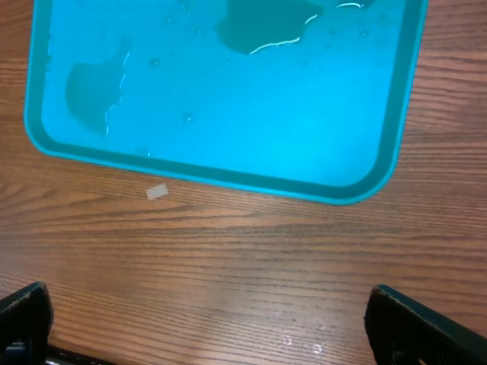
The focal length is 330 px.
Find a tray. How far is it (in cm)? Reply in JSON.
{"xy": [242, 94], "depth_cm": 33.5}
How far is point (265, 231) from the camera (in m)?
0.336
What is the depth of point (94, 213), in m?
0.397
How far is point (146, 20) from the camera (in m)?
0.363
